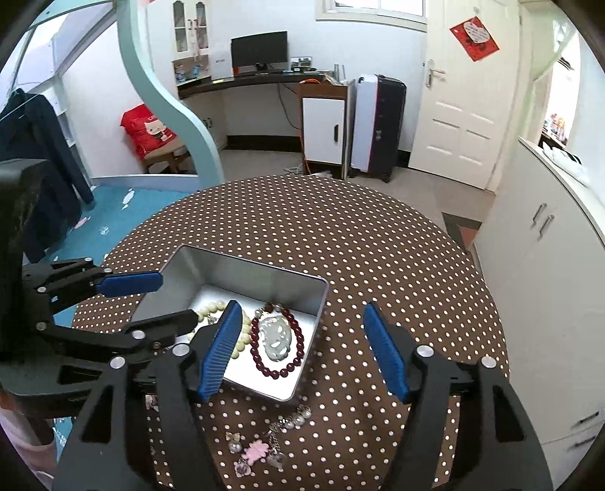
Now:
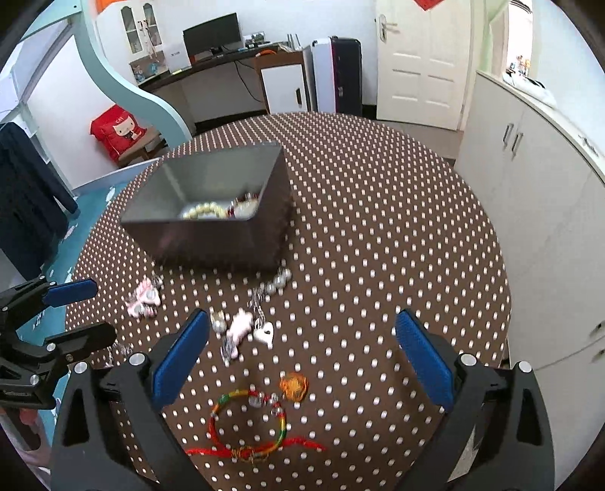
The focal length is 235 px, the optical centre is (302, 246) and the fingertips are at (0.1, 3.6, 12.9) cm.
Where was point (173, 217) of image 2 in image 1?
[188, 298]
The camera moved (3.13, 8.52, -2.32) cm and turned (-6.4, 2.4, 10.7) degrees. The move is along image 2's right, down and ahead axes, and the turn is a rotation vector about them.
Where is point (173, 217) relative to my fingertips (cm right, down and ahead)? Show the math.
In image 1: (188, 298)
Lens distortion: too large to triangulate
Estimated depth ~ 24.5 cm
Right of the camera ~ -15.1 cm
Down from the camera ~ -3.5 cm
From the fingertips = (right, down, depth) - fingertips = (-15.1, -3.5, 24.5) - (0.1, 3.6, 12.9) = (-15.2, -7.1, 11.6) cm
Would closing now pinch that exact spot? no
